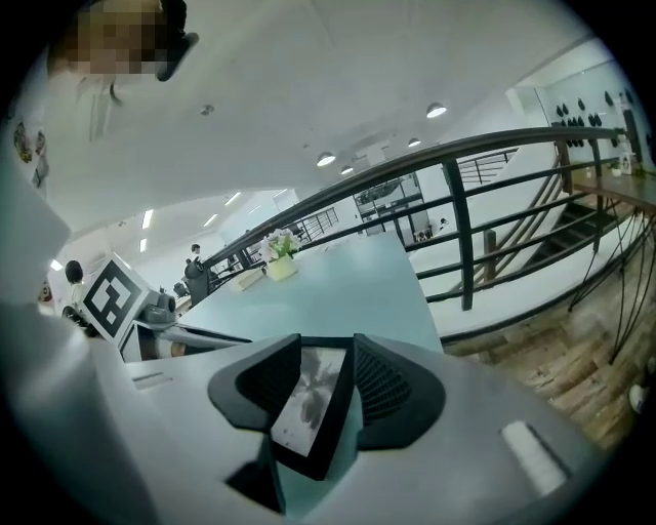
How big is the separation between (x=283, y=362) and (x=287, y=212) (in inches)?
31.90

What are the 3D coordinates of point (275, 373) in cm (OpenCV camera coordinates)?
(-2.8, 6.1, 7.1)

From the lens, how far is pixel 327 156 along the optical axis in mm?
3543

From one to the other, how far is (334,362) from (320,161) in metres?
4.42

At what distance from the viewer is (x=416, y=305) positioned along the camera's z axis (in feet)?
0.66

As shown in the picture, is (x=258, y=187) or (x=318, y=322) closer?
(x=318, y=322)

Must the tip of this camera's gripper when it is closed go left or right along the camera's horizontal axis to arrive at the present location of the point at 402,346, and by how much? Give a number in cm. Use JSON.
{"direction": "right", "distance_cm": 4.9}

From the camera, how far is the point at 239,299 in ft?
1.84

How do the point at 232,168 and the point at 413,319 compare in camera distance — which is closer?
the point at 413,319

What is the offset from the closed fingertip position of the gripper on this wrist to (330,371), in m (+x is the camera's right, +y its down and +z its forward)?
(0.011, 0.075, 0.049)

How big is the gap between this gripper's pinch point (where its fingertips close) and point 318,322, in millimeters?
168

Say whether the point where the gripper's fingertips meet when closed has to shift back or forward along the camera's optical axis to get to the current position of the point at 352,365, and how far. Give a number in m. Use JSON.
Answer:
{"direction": "forward", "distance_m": 0.045}

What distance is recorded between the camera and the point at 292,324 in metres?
0.29

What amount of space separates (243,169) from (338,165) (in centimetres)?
410.6

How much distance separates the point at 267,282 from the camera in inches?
24.60

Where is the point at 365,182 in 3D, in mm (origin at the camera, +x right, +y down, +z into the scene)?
(170, -344, 629)

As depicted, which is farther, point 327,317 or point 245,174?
point 245,174

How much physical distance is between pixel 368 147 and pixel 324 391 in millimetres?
6768

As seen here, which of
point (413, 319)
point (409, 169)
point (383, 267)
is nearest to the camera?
point (413, 319)

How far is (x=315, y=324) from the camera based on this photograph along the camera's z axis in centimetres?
26.3

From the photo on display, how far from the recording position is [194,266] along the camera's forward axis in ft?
3.83

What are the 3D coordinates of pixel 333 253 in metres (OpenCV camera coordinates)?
(0.028, -0.026, 0.624)

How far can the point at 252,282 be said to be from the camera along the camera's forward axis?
2.303ft

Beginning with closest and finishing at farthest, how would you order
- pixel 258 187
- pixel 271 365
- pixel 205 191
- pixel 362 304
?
pixel 271 365 < pixel 362 304 < pixel 205 191 < pixel 258 187

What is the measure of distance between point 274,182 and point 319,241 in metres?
3.83

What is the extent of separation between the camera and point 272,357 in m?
0.07

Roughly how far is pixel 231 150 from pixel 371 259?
3560 millimetres
